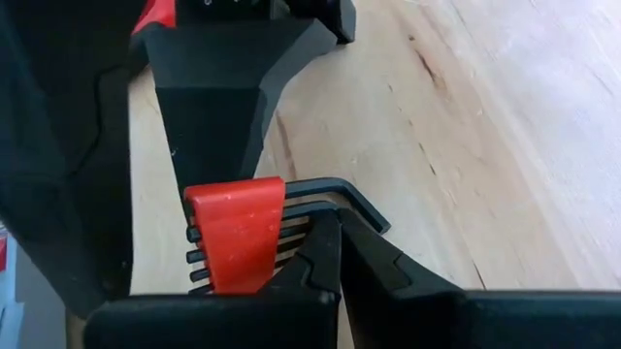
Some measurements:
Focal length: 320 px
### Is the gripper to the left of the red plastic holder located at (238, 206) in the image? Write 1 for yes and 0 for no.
0

